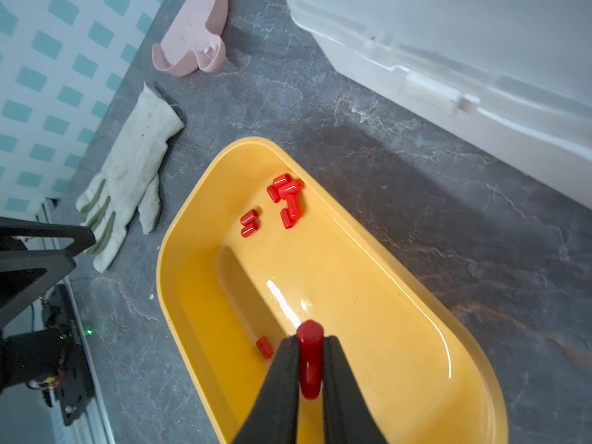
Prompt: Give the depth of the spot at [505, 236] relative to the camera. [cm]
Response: 16 cm

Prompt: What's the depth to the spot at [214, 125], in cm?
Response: 32 cm

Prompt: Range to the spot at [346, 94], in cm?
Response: 23 cm

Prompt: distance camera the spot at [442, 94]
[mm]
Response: 124 mm

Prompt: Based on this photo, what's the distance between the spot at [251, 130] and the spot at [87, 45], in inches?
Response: 16 in

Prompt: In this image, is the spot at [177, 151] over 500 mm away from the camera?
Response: no

